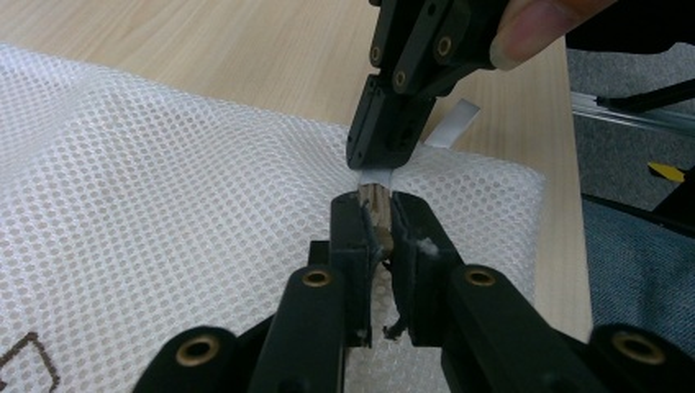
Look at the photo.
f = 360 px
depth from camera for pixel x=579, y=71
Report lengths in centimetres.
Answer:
I'd say 131.2 cm.
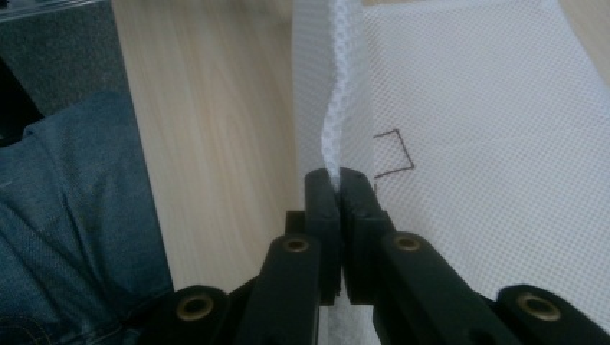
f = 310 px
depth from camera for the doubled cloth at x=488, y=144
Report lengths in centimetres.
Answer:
I'd say 23.9 cm.
